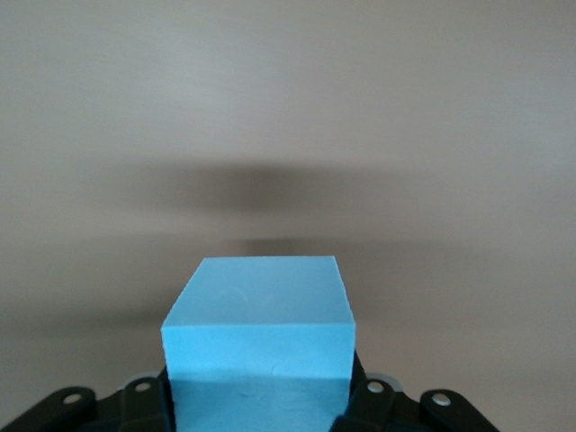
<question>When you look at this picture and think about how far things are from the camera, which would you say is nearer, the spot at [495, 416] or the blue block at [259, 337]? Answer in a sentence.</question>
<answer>I'd say the blue block at [259, 337].</answer>
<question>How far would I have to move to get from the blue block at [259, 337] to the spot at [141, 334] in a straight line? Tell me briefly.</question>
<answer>approx 0.163 meters</answer>
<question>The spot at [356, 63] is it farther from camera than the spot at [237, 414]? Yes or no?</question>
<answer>Yes.</answer>
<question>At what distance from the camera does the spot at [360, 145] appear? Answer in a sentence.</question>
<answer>I'd say 0.225 meters.</answer>
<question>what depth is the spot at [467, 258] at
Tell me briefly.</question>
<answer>About 0.259 meters.</answer>
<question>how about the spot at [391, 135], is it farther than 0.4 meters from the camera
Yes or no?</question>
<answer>No.</answer>
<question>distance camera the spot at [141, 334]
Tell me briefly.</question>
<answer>About 0.237 meters from the camera.</answer>
